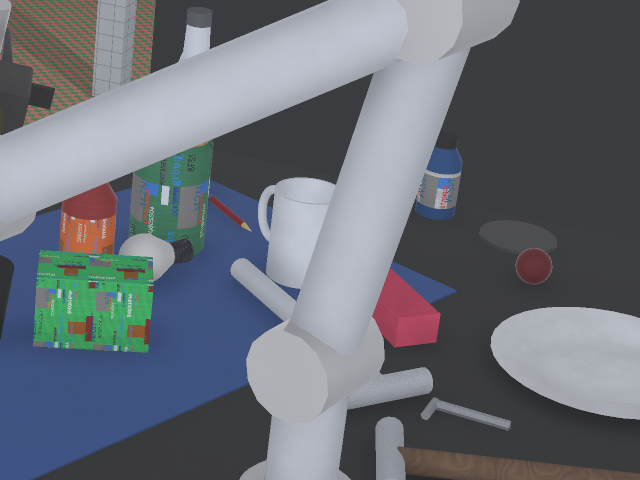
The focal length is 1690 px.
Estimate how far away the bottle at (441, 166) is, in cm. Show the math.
True size ≈ 11.0 cm
Endpoints: (433, 218), (447, 132)
Size in pixels = sqrt((447 - 433)^2 + (218 - 132)^2) = 87 px
Distance = focal length * true size / size in pixels = 1690 * 11.0 / 87 = 213.7 cm
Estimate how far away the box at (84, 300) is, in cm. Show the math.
True size ≈ 11.4 cm
Endpoints: (36, 298), (151, 305)
Size in pixels = sqrt((151 - 36)^2 + (305 - 298)^2) = 115 px
Distance = focal length * true size / size in pixels = 1690 * 11.4 / 115 = 167.5 cm
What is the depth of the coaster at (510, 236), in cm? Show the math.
True size ≈ 9.6 cm
Endpoints: (480, 231), (556, 244)
Size in pixels = sqrt((556 - 480)^2 + (244 - 231)^2) = 77 px
Distance = focal length * true size / size in pixels = 1690 * 9.6 / 77 = 210.7 cm
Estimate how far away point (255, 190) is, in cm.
215.0
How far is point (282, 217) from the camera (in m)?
1.872
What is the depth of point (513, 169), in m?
2.215
